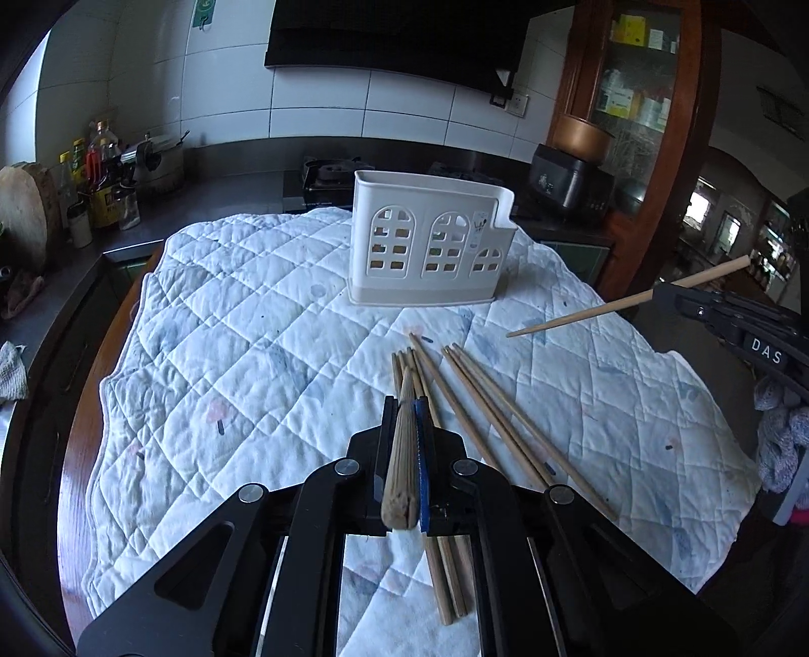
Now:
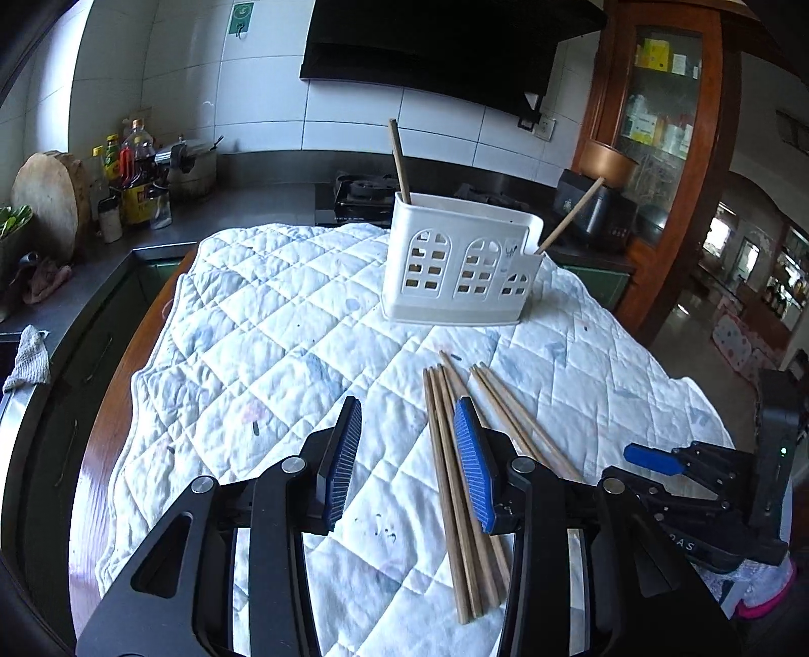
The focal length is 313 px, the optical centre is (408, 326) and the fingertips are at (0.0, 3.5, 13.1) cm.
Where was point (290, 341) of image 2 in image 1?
[255, 333]
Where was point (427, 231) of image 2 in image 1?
[388, 208]
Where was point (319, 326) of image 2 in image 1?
[283, 315]
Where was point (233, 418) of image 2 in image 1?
[198, 418]
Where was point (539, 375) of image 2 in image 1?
[516, 354]
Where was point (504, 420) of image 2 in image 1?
[480, 404]
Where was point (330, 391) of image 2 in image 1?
[295, 383]
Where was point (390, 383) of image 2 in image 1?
[357, 370]
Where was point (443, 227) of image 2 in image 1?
[406, 203]
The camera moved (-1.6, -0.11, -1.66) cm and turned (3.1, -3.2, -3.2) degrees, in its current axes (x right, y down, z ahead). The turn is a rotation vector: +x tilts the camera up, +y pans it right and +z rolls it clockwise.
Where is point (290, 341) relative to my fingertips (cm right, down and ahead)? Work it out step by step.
Match in image 1: (255, 333)
Lens distortion: too large to triangulate
Depth by eye ≈ 32.3 cm
Right of the camera ≈ -12.7 cm
Down from the camera ≈ 1.6 cm
From the fingertips = (right, down, depth) - fingertips = (-12.7, 1.6, 32.3) - (0.0, 3.5, 13.1) = (-12.7, -1.9, 19.2) cm
Is that point where the fingertips would close? no
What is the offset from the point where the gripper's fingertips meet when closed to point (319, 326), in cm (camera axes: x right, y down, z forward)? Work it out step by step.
Match in image 1: (283, 315)
Lens distortion: too large to triangulate
Depth by eye ≈ 35.0 cm
Right of the camera ≈ -10.2 cm
Down from the camera ≈ -0.1 cm
From the fingertips = (right, down, depth) - fingertips = (-10.2, -0.1, 35.0) - (0.0, 3.5, 13.1) = (-10.2, -3.6, 21.9) cm
Is that point where the fingertips would close? no
